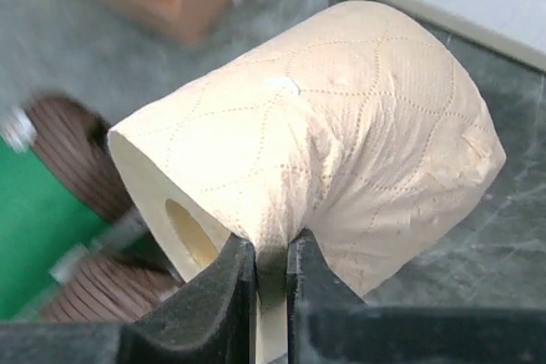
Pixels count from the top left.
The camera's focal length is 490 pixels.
Q1. What's the distance from my viewpoint to the bare tan paper towel roll near (314, 145)?
A1. The bare tan paper towel roll near (314, 145) sits about 14.5 centimetres away.

Q2. Does the width of the bare tan paper towel roll near (314, 145) exceed 27 centimetres? Return a boolean.
A2. false

